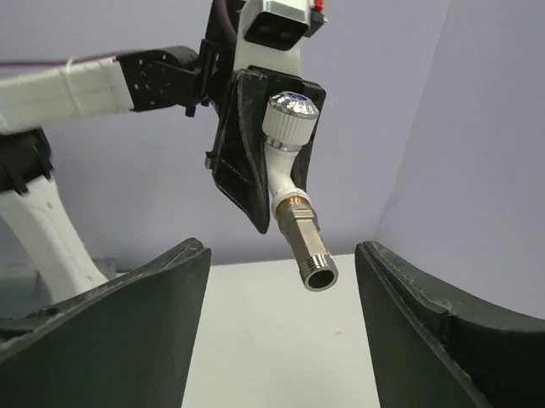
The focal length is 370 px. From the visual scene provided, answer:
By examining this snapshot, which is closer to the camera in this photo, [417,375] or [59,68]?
[417,375]

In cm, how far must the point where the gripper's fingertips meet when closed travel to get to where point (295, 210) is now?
8.2

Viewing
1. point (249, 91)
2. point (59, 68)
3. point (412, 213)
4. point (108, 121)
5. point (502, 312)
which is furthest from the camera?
point (412, 213)

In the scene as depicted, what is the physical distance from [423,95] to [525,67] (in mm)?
264

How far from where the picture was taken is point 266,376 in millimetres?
648

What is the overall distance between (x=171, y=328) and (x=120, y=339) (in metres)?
0.033

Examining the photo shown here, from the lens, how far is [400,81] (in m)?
0.880

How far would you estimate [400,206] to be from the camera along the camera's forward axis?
1.020 meters

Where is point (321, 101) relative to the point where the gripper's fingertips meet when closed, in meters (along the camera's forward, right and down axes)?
(0.157, 0.038, -0.104)

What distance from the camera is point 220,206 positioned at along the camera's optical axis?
885 millimetres

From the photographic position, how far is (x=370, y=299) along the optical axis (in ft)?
0.417

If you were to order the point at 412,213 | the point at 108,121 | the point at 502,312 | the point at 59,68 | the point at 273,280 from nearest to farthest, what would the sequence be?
the point at 502,312 < the point at 59,68 < the point at 108,121 < the point at 273,280 < the point at 412,213

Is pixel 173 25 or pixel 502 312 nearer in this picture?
pixel 502 312

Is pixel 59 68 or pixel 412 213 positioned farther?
pixel 412 213

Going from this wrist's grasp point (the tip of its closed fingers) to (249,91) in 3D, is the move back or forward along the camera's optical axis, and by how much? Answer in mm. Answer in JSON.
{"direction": "forward", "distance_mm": 128}

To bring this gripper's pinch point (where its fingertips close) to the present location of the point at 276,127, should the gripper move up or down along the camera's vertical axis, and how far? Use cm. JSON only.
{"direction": "up", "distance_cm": 7.1}

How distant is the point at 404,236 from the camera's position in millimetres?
1017

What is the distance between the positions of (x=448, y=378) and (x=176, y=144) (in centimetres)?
76.8

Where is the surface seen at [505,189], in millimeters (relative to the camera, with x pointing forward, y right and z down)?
(720, 473, -30)

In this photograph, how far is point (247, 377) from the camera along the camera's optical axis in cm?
64.1

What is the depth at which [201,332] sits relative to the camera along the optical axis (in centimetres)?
71.7

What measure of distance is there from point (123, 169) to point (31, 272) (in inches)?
11.29

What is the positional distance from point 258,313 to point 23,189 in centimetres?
49.6

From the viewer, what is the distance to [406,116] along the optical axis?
93.9 cm

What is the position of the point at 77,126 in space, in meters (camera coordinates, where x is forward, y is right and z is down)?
(0.702, -0.366, -0.147)

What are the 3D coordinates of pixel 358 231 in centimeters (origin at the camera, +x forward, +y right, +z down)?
(109.2, 25.7, 8.3)

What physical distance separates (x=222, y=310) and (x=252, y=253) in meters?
0.237
